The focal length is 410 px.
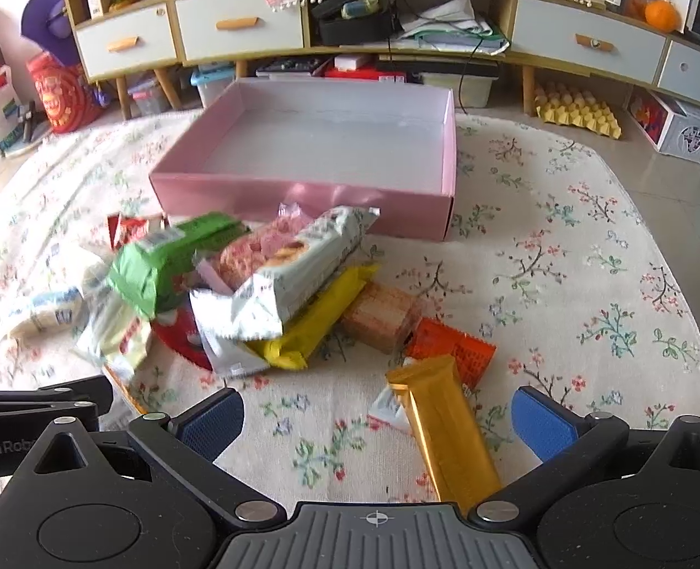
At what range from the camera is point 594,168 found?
38.1cm

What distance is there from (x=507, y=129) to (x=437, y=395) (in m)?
0.345

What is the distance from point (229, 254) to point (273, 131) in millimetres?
234

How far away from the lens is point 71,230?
34.6 centimetres

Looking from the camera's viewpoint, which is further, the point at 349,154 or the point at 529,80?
the point at 529,80

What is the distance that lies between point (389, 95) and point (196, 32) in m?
0.878

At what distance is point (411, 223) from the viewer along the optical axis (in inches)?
12.00

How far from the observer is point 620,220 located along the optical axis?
0.324 m

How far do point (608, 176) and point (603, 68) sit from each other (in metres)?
0.820

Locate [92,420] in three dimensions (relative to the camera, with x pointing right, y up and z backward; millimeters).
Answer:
(-98, -50, -127)

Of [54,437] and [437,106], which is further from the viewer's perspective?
[437,106]

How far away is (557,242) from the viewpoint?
30.9 cm

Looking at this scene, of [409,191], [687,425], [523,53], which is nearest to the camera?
[687,425]

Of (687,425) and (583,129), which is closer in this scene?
(687,425)

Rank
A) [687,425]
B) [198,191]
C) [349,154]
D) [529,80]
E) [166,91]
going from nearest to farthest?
[687,425]
[198,191]
[349,154]
[529,80]
[166,91]

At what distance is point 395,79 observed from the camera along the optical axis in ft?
3.373

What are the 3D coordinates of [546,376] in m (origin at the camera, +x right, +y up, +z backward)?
(0.123, -0.058, -0.234)

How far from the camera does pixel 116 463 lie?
76 millimetres

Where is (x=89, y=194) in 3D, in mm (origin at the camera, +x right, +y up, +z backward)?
(-289, 99, -381)

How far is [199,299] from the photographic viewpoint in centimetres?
22.3

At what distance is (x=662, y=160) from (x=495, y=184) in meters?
1.067

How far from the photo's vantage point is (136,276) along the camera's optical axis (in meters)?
0.232

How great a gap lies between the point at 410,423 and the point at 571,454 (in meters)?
0.154
